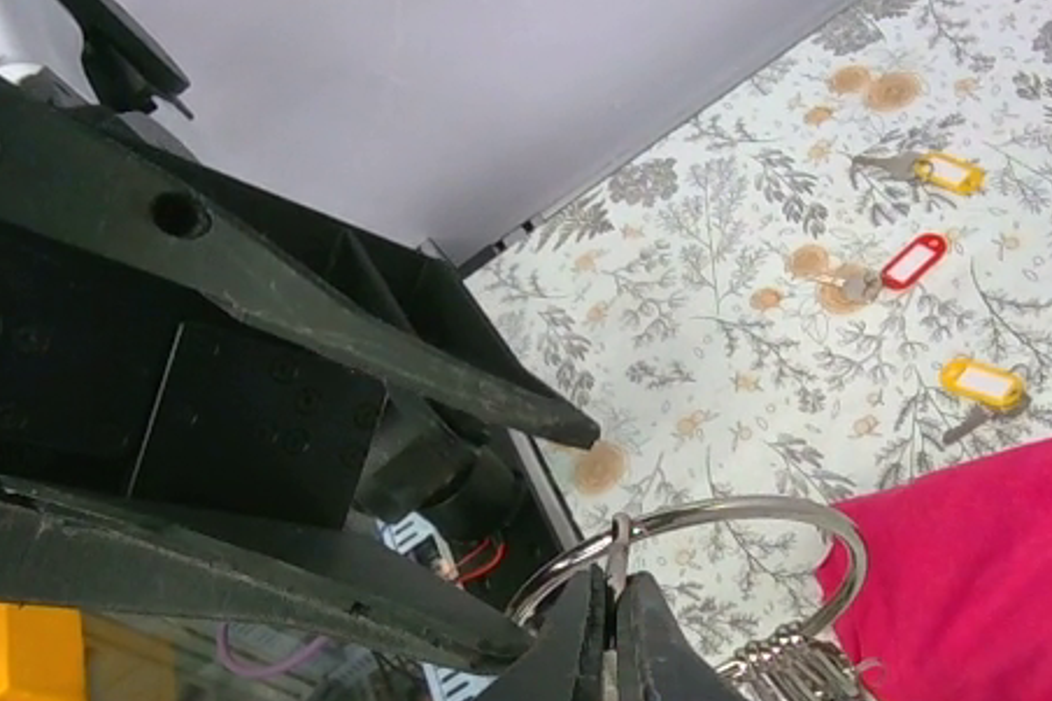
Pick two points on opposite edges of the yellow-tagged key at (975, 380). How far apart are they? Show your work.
Real size ≈ 4.6 cm
Edge pixels: (944, 370), (1021, 396)
Size in the image = √((1021 - 944)² + (396 - 370)²) = 81 px
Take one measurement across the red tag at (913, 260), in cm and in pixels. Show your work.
Real size ≈ 4.8 cm
Edge pixels: (887, 287), (938, 236)
Size in the image = √((938 - 887)² + (287 - 236)²) = 72 px
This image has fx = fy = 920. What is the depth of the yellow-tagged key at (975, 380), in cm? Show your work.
Depth = focal length × real size / size in the image = 920 × 4.6 / 81 = 52.2 cm
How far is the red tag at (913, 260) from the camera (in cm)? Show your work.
Depth = focal length × real size / size in the image = 920 × 4.8 / 72 = 61.3 cm
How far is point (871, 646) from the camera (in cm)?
45.8
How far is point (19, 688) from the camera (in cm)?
65.9
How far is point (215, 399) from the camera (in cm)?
18.6
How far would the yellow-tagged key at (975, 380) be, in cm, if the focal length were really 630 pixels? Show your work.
Depth = focal length × real size / size in the image = 630 × 4.6 / 81 = 35.8 cm
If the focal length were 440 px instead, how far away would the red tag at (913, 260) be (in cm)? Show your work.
Depth = focal length × real size / size in the image = 440 × 4.8 / 72 = 29.3 cm
